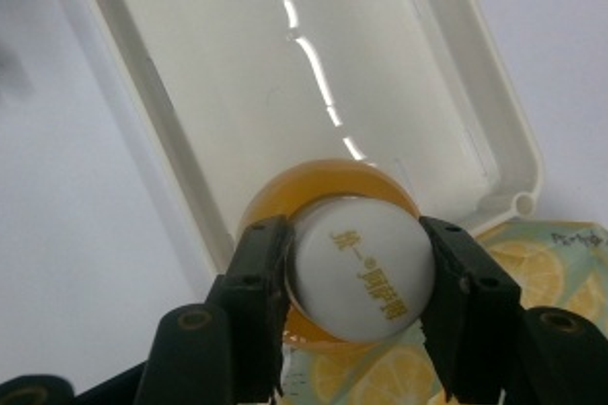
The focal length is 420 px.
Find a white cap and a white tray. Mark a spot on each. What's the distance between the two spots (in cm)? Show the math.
White cap: at (359, 281), depth ≈ 9.3 cm
White tray: at (283, 82), depth ≈ 26.2 cm
Offset across the image ≈ 10.8 cm
Depth offset = 26.2 − 9.3 = 16.9 cm
Distance = √(offset across the image² + depth offset²) = √(10.8² + 16.9²) = 20.1 cm
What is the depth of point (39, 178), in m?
0.240
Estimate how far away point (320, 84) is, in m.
0.266
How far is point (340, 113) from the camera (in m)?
0.269
